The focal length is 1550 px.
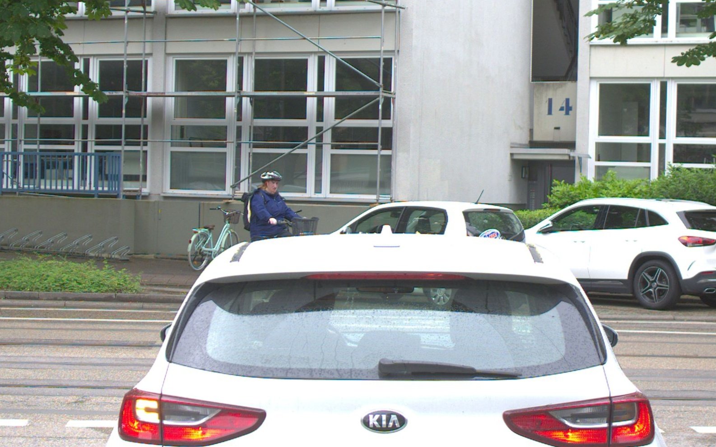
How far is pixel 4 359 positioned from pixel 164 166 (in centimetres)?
1908

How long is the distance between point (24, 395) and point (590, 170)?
84.2ft

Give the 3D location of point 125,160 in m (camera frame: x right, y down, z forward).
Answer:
(-4.65, -1.25, 30.92)

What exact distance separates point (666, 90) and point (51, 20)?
55.6 ft

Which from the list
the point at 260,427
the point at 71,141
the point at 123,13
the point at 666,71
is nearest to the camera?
the point at 260,427

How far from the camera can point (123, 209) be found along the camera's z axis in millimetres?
30828

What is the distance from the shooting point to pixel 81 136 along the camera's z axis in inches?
1489

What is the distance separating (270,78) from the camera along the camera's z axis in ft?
118

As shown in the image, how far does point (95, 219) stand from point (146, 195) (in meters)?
1.73

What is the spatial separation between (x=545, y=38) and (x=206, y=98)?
884cm

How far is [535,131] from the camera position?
36628 millimetres

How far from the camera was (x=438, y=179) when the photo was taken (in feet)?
101

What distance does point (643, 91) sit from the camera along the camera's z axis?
129ft

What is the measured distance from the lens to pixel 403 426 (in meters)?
4.25

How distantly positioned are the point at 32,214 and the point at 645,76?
556 inches

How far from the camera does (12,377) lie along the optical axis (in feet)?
40.4

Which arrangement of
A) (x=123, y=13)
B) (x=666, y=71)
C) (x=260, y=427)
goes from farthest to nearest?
(x=666, y=71) > (x=123, y=13) > (x=260, y=427)

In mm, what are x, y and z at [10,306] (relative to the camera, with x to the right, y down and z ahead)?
(-4357, 1033, 19363)

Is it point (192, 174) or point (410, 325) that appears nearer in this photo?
point (410, 325)

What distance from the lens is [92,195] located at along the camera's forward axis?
3301 centimetres

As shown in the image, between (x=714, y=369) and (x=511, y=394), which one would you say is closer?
(x=511, y=394)

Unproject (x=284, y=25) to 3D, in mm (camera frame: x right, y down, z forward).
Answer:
(-1484, -3984, 31158)
